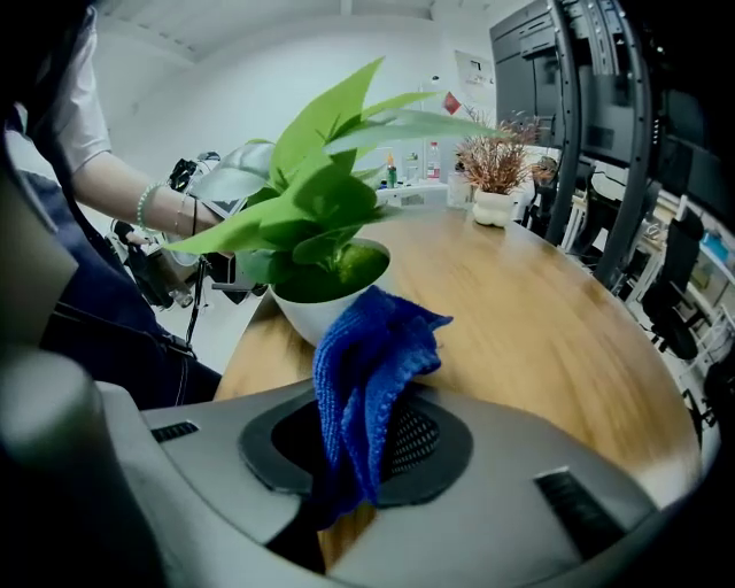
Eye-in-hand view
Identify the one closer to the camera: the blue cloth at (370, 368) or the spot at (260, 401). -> the spot at (260, 401)
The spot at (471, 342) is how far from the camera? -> approx. 153 millimeters
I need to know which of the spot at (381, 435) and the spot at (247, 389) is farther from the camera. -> the spot at (247, 389)
